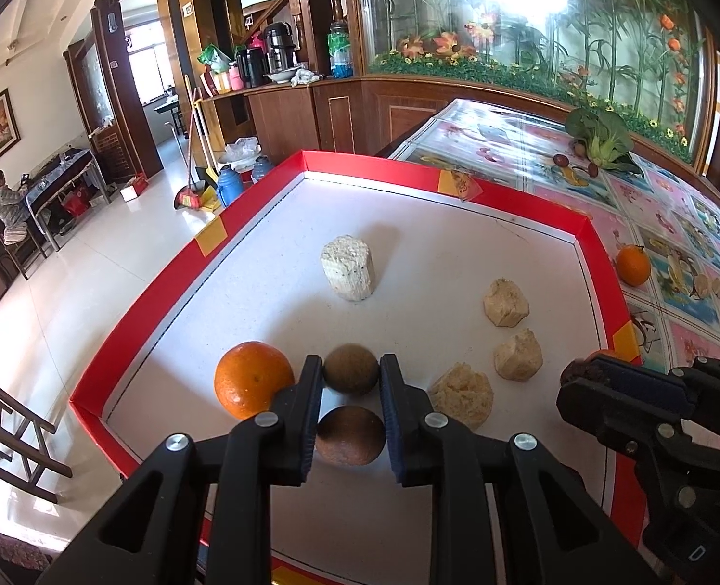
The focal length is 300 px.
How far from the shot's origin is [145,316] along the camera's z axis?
0.129 metres

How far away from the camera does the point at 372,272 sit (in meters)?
0.154

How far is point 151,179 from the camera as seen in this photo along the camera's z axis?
8.037ft

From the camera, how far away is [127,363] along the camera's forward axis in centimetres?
11.9

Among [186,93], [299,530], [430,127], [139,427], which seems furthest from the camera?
[186,93]

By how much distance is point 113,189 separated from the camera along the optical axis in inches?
94.35

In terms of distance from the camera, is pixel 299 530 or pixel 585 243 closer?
pixel 299 530

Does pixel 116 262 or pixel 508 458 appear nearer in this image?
pixel 508 458

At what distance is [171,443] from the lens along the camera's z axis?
0.060m

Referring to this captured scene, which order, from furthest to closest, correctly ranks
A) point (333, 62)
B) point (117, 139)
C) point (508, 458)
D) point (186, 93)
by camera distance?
point (117, 139) → point (186, 93) → point (333, 62) → point (508, 458)

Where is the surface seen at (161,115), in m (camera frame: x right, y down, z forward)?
(-2.723, -2.467, 2.867)

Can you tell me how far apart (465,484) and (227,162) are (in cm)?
182.2

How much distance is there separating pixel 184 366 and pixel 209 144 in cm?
198.5

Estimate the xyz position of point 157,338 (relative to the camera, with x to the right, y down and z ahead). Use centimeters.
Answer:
(-11.4, 2.7, 13.8)

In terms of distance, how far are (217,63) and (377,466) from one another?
1.893 m

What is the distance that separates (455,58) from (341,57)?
0.513 metres

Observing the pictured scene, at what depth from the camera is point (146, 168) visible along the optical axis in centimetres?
240.6

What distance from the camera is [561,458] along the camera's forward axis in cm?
9.4

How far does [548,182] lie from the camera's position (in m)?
0.281

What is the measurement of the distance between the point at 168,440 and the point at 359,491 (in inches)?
2.82

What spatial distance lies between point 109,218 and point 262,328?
3.005m

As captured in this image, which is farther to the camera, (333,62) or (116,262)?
(116,262)

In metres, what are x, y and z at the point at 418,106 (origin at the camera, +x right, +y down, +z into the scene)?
(0.272, -0.831, 1.124)
